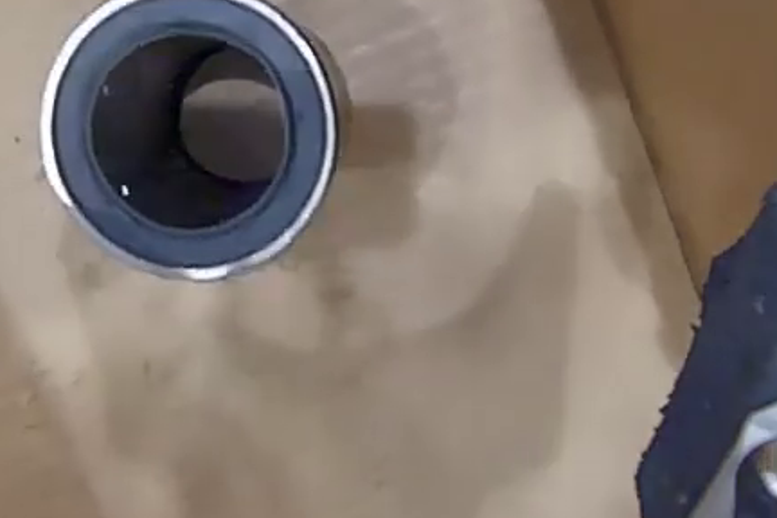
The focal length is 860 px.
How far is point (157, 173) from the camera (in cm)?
18.3
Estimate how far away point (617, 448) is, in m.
0.219
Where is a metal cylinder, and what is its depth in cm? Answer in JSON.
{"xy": [238, 160], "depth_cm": 21.6}
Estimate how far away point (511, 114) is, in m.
0.209
